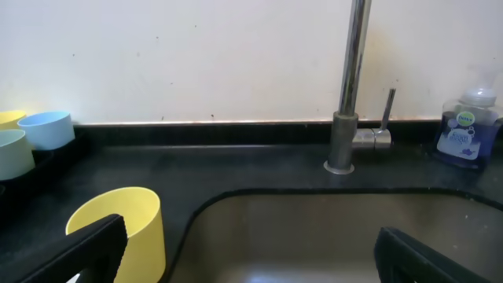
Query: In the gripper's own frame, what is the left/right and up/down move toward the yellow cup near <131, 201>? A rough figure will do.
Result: left 13cm, down 10cm
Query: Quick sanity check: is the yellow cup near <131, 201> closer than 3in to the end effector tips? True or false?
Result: false
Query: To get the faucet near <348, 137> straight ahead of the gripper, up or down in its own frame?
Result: down
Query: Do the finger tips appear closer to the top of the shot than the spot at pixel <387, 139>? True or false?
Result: false
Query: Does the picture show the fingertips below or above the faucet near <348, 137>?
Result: below
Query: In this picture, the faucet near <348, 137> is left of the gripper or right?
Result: right
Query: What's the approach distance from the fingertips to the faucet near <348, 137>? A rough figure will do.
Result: roughly 28cm
